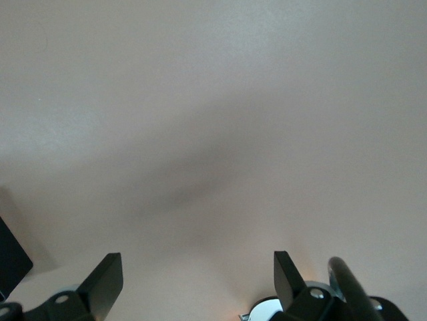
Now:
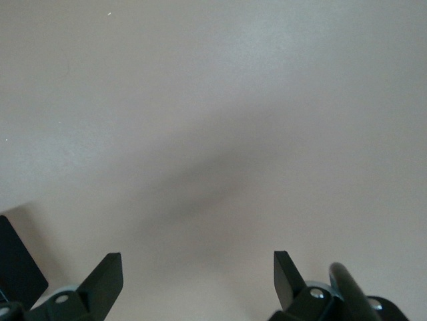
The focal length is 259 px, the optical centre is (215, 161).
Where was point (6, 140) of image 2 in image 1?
out of view
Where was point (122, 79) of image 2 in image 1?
[103, 55]
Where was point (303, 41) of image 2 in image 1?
[286, 20]
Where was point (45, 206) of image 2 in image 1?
[26, 186]
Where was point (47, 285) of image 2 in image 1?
[32, 265]
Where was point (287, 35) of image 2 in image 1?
[270, 12]
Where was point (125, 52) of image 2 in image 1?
[106, 27]
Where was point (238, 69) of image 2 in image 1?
[221, 47]
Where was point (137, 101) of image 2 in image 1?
[120, 79]
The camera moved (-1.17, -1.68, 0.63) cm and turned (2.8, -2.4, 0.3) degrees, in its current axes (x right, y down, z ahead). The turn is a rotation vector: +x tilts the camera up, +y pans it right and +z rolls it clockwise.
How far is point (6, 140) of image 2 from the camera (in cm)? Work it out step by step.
Match in image 1: out of view, so can't triangulate
Depth ≈ 57.3 cm
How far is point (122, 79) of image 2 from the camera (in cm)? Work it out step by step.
Match in image 1: (103, 55)
Lens distortion: small
With the camera's turn undone = (103, 55) rotated by (-2.8, 2.4, -0.3) degrees = (117, 72)
Shift in y = 72 − 79 = -7 px, too small to triangulate
Depth ≈ 50.2 cm
